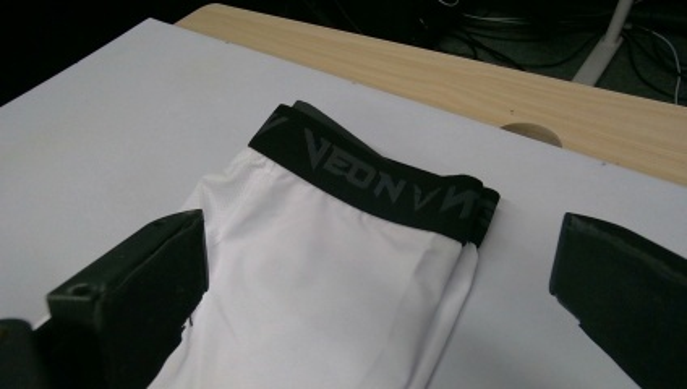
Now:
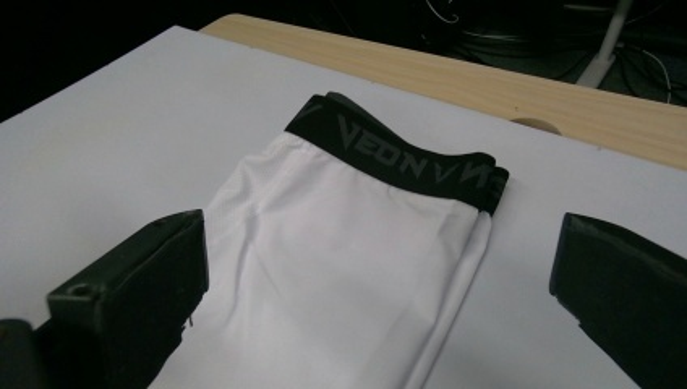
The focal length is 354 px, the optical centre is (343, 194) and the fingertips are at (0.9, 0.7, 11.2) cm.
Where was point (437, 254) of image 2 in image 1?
[413, 297]
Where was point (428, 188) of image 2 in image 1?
[405, 217]
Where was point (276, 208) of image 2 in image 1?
[237, 236]
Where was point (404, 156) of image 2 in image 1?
[379, 177]
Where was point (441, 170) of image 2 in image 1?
[421, 195]
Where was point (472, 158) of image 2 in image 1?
[456, 181]
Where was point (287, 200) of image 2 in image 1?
[249, 227]
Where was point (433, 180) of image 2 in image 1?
[411, 207]
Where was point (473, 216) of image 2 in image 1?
[456, 251]
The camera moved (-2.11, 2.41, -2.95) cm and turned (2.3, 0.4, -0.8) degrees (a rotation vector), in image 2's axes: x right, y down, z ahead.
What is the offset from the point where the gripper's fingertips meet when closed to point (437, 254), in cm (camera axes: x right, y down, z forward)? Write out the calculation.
Match in image 1: (413, 297)
Lens distortion: small
With the camera's turn undone = (413, 297) rotated by (-2.3, -0.4, 0.8) degrees = (410, 313)
Disparity in y = 313 − 254 = 59 px
Pixels from centre = 313 − 194 = 119 px
Depth = (focal length × move down − pixels from centre × move ahead) / disparity = (354 × 2.41 − 119 × (-2.95)) / 59 = (853.14 − (-351.05)) / 59 = 1204.19 / 59 = 20.4 cm
Right of the camera = (x − centre x) × depth / focal length = (437 − 343) × 20.4 / 354 = 5.4 cm
Down from the camera = (y − centre y) × depth / focal length = (254 − 194) × 20.4 / 354 = 3.5 cm
From the fingertips = (right, down, depth) − fingertips = (5.4, 3.5, 20.4) − (0.9, 0.7, 11.2) = (4.5, 2.8, 9.2) cm
Is that point where the fingertips would close? no
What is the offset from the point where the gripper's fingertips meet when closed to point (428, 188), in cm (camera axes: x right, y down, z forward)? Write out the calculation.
Match in image 1: (405, 217)
Lens distortion: small
With the camera's turn undone = (405, 217) rotated by (-2.3, -0.4, 0.8) degrees = (402, 232)
Disparity in y = 232 − 188 = 44 px
Pixels from centre = 232 − 194 = 38 px
Depth = (focal length × move down − pixels from centre × move ahead) / disparity = (354 × 2.41 − 38 × (-2.95)) / 44 = (853.14 − (-112.1)) / 44 = 965.24 / 44 = 21.9 cm
Right of the camera = (x − centre x) × depth / focal length = (428 − 343) × 21.9 / 354 = 5.3 cm
Down from the camera = (y − centre y) × depth / focal length = (188 − 194) × 21.9 / 354 = -0.4 cm
From the fingertips = (right, down, depth) − fingertips = (5.3, -0.4, 21.9) − (0.9, 0.7, 11.2) = (4.4, -1.1, 10.7) cm
Is that point where the fingertips would close? no
